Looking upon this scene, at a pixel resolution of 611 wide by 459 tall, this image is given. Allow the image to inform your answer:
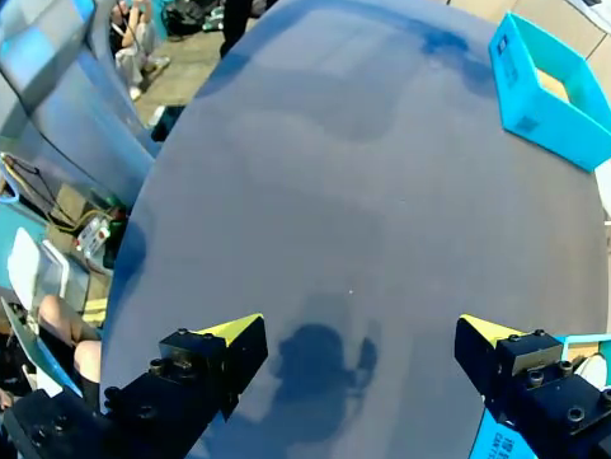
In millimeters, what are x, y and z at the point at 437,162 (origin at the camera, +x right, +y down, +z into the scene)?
(216, -113, 396)

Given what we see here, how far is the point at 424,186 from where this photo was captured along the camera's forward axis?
0.385 meters

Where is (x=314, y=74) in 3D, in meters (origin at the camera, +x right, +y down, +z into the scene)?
(0.005, -0.310, 0.475)

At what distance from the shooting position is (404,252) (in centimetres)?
35.8

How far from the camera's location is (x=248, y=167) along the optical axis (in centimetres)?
41.9

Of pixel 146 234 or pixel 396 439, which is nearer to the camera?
pixel 396 439

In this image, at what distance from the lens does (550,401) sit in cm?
3.4

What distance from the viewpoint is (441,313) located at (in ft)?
1.072

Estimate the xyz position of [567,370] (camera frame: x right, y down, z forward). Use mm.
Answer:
(75, 45, 42)

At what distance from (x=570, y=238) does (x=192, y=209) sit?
2.293 feet

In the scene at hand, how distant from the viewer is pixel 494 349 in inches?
2.61

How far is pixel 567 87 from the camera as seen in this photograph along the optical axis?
0.427 metres

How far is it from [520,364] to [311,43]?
65.7 centimetres

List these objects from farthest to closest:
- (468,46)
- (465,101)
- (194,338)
1. (468,46)
2. (465,101)
3. (194,338)

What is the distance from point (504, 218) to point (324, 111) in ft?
1.205

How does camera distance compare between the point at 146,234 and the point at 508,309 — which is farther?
the point at 146,234

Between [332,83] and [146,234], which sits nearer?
[146,234]

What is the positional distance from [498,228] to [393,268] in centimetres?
19.8

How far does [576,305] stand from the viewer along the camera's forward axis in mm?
289

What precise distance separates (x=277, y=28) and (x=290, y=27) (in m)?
0.033

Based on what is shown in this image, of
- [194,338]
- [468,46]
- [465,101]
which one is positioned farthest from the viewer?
[468,46]

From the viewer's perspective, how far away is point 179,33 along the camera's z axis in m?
1.857

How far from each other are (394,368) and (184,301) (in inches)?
12.29
